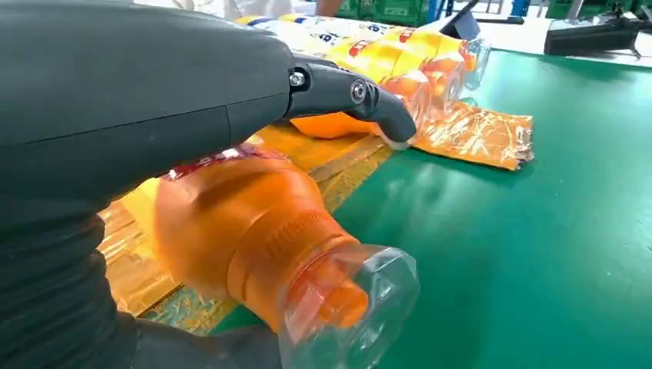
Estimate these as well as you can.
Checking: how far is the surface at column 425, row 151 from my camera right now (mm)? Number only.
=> 309
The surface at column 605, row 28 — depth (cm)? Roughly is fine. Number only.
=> 59
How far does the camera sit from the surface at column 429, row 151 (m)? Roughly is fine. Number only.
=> 0.30
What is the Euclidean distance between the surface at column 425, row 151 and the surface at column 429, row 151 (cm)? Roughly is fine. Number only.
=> 1
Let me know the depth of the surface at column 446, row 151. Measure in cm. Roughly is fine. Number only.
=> 30
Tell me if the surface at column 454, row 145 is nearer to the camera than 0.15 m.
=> No.
